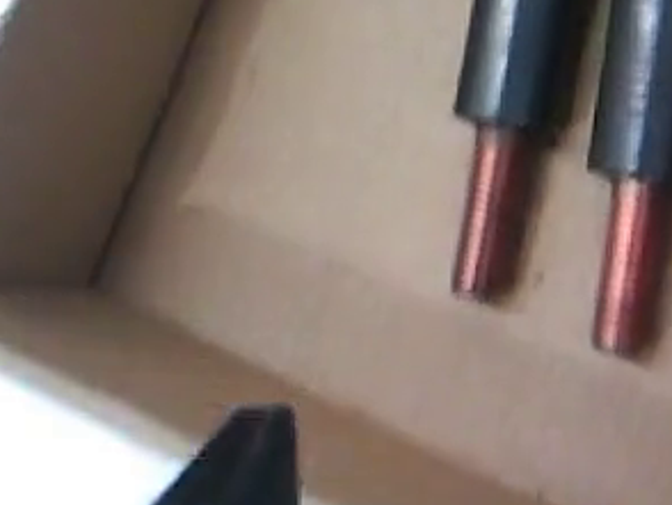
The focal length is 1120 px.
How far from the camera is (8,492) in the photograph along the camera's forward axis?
0.237 m

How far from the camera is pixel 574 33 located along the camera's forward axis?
0.192m

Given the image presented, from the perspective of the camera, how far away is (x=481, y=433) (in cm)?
19.8

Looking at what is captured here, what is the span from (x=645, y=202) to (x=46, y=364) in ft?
0.323

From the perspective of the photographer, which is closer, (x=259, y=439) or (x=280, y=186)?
(x=259, y=439)

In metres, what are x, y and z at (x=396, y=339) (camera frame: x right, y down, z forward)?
(0.011, 0.016, 0.205)

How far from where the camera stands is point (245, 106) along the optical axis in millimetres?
219

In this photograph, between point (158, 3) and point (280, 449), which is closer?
point (280, 449)

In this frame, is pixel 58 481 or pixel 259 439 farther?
pixel 58 481

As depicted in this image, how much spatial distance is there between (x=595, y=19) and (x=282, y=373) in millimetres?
87

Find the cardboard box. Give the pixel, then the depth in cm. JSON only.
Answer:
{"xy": [76, 23], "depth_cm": 19.0}

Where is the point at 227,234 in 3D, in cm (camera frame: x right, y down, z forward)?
(-2.1, -0.4, 22.0)

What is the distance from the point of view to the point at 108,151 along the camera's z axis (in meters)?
0.214

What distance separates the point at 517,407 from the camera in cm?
19.6

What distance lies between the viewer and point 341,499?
167 millimetres

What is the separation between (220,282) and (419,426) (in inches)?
1.88

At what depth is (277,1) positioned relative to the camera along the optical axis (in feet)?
0.712
